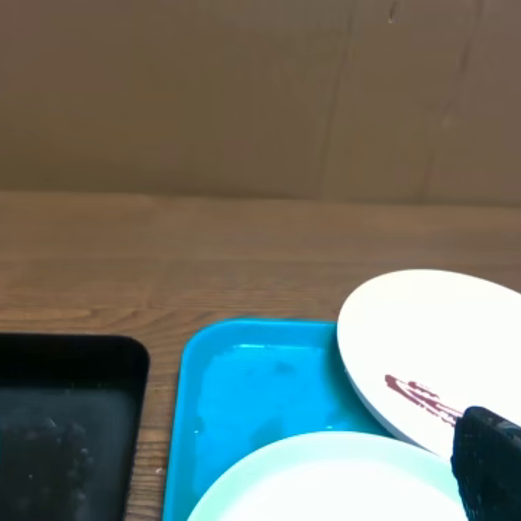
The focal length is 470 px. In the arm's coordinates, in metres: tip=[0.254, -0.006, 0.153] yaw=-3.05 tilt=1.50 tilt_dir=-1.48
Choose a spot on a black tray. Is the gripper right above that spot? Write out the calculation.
Black tray: at (58, 384)
Going straight down, the gripper lands: below the image
Offset right in the image ≈ -0.102 m
Offset up in the image ≈ 0.163 m
Image right, in the arm's axes = (cos(yaw), sin(yaw)) = (cos(-3.05), sin(-3.05)) = (-0.996, -0.091)
Image up, in the arm's axes = (-sin(yaw), cos(yaw)) = (0.091, -0.996)
Move = offset right × image right + offset up × image up = -0.102 × (-0.996, -0.091) + 0.163 × (0.091, -0.996) = (0.116, -0.153) m
Target = tip + move = (0.254, -0.006) + (0.116, -0.153) = (0.370, -0.159) m
Length of the move = √(0.116² + (-0.153)²) = 0.192 m
Lined up (within 0.02 m)? 0.192 ≥ 0.02, so no
